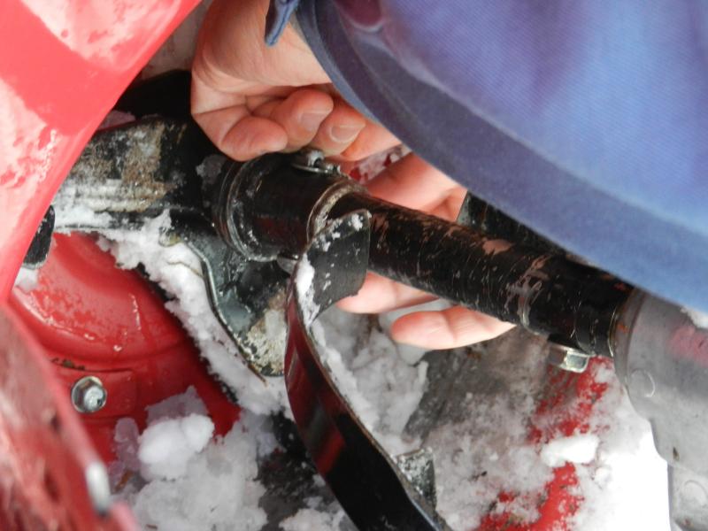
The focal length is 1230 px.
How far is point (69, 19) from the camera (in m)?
0.416
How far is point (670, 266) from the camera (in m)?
0.413
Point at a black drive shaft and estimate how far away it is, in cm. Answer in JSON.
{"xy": [425, 250], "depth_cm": 52.8}
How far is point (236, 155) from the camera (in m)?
0.577
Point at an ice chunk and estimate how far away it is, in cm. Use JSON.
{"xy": [173, 445], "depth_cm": 60.7}
